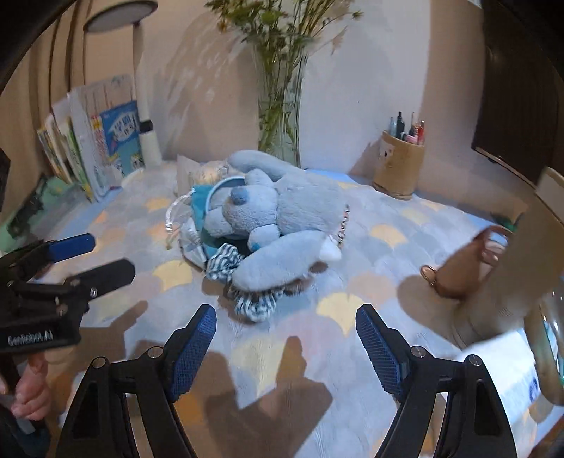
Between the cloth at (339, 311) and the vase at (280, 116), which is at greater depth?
vase
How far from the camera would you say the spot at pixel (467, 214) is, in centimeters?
36.6
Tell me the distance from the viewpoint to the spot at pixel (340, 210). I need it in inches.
7.1
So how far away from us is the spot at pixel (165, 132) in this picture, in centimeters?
44.9
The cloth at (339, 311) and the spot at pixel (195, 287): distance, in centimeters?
15.2
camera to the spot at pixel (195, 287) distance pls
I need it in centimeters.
21.9
